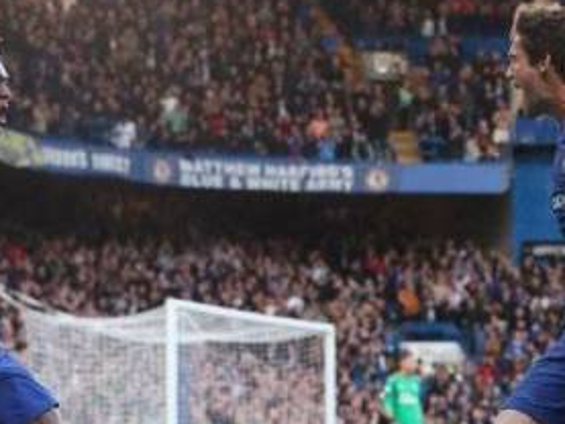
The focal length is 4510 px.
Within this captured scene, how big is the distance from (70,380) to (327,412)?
7893 mm

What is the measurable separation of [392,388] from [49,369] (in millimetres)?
4794

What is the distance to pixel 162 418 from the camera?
209ft

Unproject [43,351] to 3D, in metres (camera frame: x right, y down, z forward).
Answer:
(-3.36, 1.97, 63.56)

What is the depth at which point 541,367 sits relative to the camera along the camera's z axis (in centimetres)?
1725

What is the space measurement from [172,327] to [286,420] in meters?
9.63

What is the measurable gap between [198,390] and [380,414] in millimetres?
6112

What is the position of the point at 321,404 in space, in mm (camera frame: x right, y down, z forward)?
(645, 3208, 75089)

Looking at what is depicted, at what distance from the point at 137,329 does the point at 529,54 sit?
4906cm

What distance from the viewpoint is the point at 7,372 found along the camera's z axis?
60.5 feet

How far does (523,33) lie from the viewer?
56.1 ft

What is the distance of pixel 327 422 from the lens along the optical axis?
2767 inches

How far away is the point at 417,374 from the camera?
70514mm

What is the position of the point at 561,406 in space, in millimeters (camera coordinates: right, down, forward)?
(1064, 742, 17166)

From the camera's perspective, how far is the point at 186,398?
6550 centimetres

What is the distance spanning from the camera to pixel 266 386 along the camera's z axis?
233 ft

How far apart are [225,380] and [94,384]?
202 inches

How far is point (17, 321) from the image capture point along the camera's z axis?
72862 millimetres
